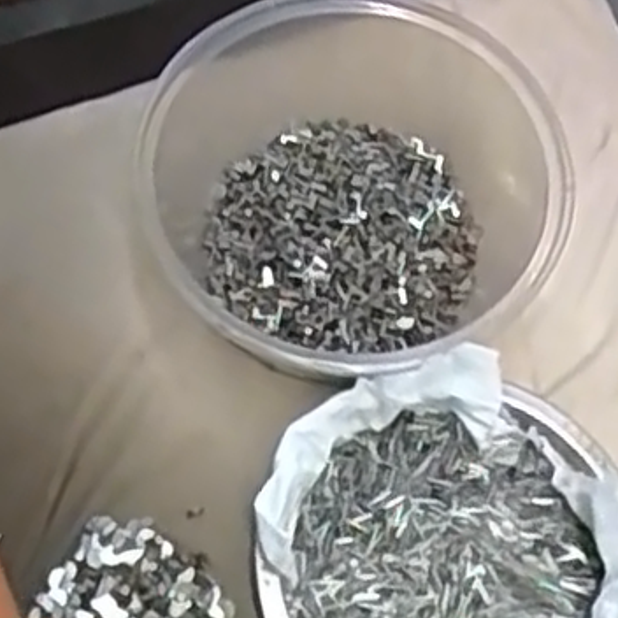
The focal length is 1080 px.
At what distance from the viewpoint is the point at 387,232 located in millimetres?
401

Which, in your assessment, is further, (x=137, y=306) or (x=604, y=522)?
(x=137, y=306)

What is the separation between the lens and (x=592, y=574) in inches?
14.77

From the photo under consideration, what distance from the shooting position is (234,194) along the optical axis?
41.9 cm

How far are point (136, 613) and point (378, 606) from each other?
79mm

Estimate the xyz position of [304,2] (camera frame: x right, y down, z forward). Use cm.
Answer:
(-0.1, -10.9, 37.7)

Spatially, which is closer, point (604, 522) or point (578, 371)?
point (604, 522)

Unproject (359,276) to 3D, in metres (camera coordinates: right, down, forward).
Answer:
(0.018, -0.012, 0.396)

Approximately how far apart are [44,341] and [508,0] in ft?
0.81

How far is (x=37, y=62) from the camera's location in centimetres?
58.9

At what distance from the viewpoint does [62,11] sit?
0.48 metres

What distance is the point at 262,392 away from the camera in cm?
40.0

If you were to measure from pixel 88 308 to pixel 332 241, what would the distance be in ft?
0.31

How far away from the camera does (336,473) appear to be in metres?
0.38

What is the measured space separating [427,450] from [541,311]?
0.237 ft

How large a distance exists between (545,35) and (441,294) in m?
0.14

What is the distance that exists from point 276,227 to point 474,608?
0.490 ft

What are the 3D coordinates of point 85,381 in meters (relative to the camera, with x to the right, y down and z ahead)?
(-0.081, 0.026, 0.390)

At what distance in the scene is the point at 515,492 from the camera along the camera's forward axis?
382 millimetres

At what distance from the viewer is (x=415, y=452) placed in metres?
0.39
